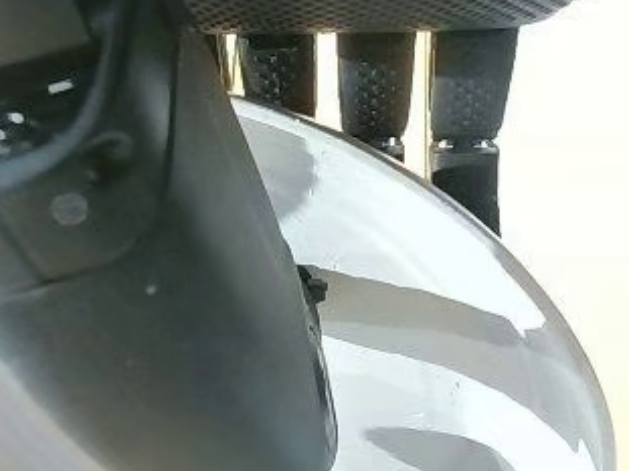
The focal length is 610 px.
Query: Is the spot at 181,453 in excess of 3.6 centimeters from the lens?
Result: Yes
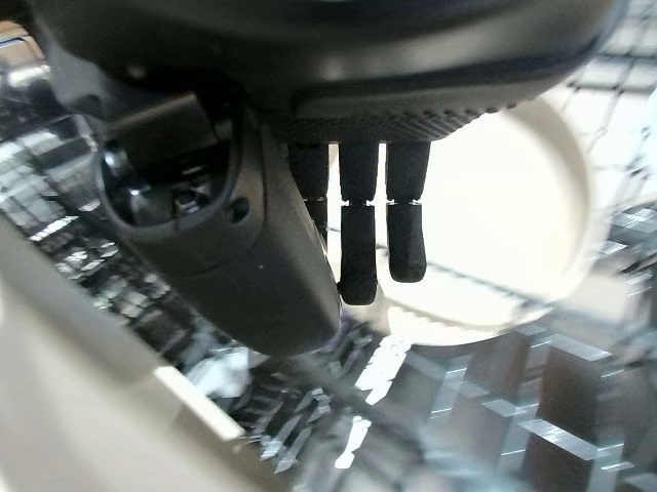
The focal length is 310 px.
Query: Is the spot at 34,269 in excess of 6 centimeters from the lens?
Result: Yes
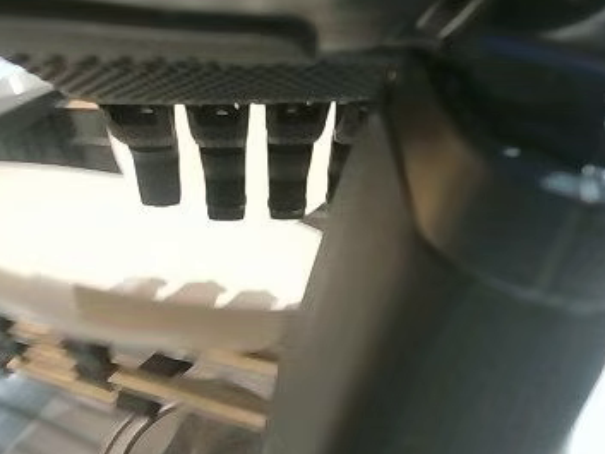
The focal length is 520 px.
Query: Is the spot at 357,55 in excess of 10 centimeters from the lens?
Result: No
